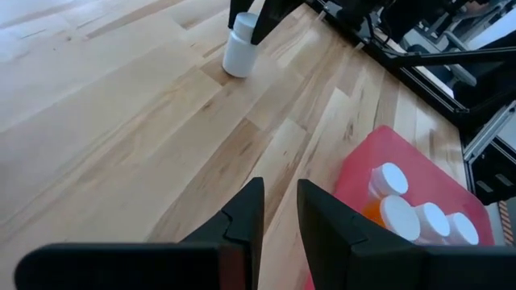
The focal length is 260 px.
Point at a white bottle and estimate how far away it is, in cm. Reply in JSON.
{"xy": [240, 52], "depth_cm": 31.6}
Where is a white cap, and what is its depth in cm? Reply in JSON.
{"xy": [400, 218], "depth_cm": 25.0}
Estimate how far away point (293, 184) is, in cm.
30.1
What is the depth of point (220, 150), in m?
0.28
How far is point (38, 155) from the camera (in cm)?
20.1
